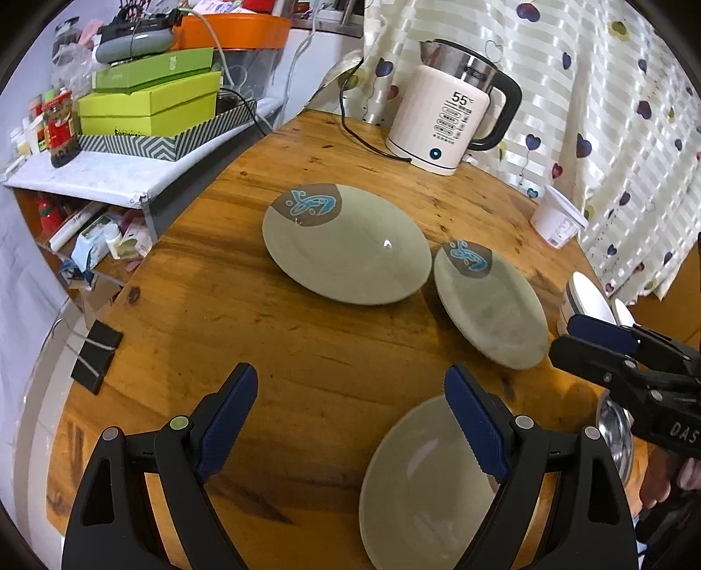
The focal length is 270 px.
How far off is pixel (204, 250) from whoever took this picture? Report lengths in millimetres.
200 mm.
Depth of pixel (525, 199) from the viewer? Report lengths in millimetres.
545 mm.
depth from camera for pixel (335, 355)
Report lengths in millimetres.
178 mm.
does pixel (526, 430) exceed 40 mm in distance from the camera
Yes.
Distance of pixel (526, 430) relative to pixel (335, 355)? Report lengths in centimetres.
13.2 cm.
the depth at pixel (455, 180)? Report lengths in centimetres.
43.5 cm.
